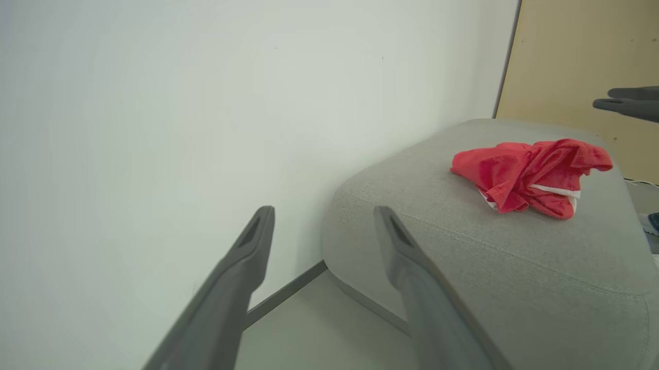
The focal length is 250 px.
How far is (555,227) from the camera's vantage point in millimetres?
362

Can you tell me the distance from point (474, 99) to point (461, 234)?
1209 millimetres

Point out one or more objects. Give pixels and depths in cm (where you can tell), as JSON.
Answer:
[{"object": "tan panel", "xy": [582, 61], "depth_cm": 121.7}, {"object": "wall", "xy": [324, 211]}]

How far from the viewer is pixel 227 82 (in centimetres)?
41.7

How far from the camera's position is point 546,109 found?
4.582 feet

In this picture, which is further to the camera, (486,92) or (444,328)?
(486,92)

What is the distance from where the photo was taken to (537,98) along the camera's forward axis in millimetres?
1410

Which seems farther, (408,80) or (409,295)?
(408,80)

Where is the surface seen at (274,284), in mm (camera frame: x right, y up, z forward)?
(-140, -272, 643)

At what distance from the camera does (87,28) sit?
10.96 inches

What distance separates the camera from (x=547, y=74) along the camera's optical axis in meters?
1.340

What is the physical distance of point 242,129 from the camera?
0.459 meters

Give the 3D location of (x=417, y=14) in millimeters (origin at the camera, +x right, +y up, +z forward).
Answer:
(261, 487, 727)

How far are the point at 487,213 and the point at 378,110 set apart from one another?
1.411 feet

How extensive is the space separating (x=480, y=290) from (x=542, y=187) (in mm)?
182

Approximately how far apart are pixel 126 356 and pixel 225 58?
21.40 inches

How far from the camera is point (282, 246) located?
0.627 metres

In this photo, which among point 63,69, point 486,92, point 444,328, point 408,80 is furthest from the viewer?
point 486,92
